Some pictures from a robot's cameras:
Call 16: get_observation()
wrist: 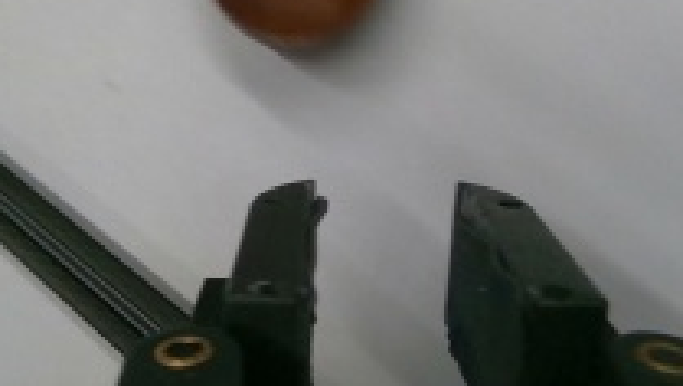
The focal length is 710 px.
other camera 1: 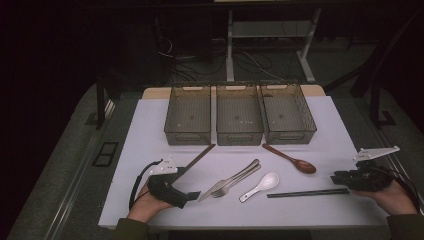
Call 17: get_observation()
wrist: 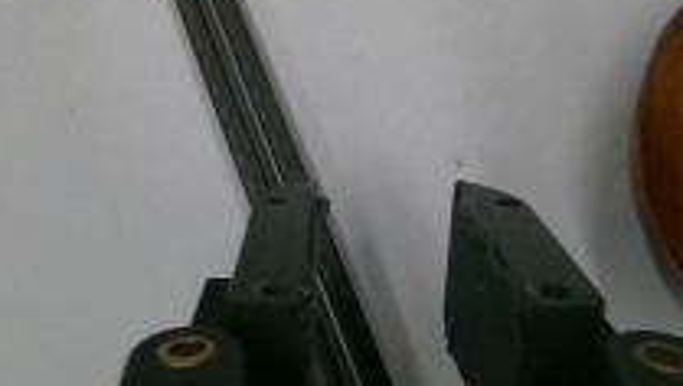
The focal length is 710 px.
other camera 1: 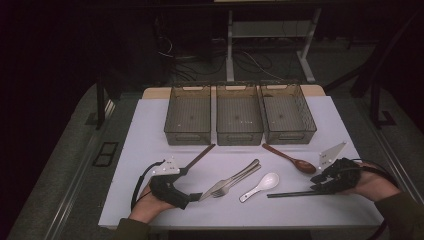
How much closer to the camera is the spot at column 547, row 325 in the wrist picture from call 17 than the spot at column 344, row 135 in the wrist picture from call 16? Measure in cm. 7.4
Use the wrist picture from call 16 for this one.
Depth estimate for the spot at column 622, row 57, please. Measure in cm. 14.5
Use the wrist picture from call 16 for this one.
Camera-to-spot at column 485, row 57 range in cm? 14.8
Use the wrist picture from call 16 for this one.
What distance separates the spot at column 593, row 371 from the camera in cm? 7.2
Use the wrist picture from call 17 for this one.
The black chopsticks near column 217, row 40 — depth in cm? 13.8
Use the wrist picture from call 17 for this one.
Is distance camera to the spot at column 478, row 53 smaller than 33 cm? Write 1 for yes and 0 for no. 1
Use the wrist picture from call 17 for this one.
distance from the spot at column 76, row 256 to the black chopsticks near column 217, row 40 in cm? 4.9
